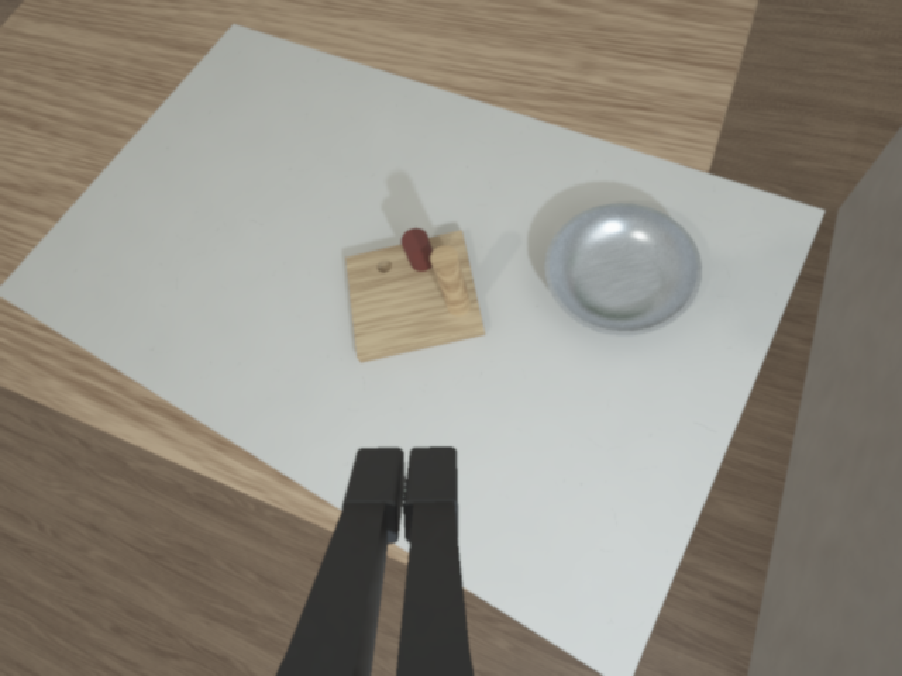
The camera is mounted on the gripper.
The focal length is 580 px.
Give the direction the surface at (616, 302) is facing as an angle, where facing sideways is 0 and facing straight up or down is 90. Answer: 90°
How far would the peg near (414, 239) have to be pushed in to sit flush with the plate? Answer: 1.1 in
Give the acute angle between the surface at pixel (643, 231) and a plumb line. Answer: 45°
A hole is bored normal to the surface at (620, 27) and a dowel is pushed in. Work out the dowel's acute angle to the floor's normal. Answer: 0°
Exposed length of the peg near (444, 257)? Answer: 2.6 in
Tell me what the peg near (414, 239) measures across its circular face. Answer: 0.8 in
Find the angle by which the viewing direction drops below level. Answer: 65°
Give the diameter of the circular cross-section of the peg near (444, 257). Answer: 0.7 in
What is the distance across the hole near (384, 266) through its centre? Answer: 0.5 in
